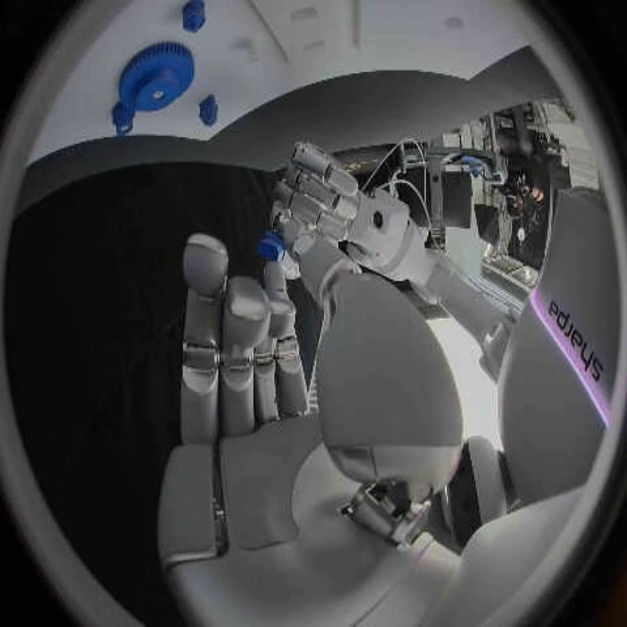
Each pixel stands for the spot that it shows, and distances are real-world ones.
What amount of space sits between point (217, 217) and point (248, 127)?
71.3cm

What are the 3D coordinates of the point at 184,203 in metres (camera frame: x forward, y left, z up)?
(0.595, 0.531, 0.379)

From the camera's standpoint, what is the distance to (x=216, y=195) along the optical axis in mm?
790

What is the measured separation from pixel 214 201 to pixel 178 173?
251 mm

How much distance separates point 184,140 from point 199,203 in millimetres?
642

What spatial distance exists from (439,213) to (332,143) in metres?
0.927

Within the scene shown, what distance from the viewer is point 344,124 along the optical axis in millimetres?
305

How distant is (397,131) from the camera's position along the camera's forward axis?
0.348 m

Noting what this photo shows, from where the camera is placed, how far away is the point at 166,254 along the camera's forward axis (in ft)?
1.710

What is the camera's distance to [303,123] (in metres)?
0.272

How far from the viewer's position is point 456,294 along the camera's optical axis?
372mm

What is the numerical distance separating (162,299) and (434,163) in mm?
1548

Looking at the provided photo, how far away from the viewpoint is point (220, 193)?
82.0 cm

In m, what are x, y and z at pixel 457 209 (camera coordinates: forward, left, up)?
(0.811, -0.959, 0.529)

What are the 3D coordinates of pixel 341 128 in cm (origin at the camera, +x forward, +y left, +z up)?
(32.5, -7.9, 34.8)

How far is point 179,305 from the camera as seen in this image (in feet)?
1.911

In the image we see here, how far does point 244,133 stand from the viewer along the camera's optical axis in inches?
9.58
